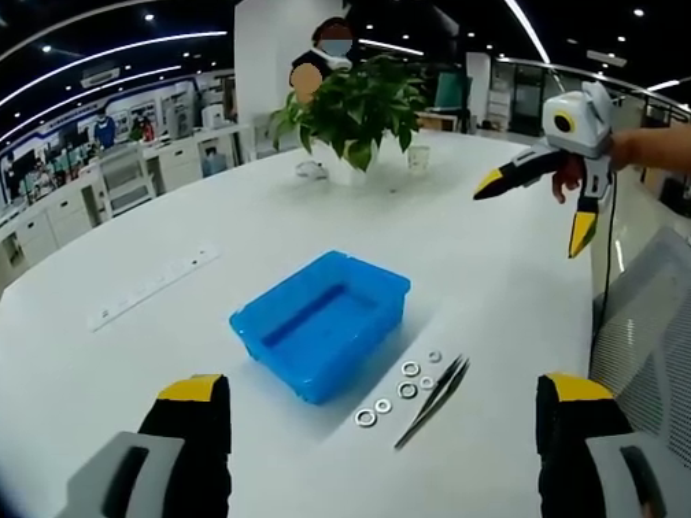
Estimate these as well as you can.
the potted green plant at (350, 110) to the thin tweezers at (432, 400) straight line = 55 cm
the potted green plant at (350, 110) depth estimate = 55 cm
nearer the camera, the blue container at (321, 322) or the thin tweezers at (432, 400) = The thin tweezers
the white power strip at (151, 285) depth (from camera) = 42 cm
depth gap the spot at pixel (337, 143) vs the spot at pixel (547, 407) = 54 cm
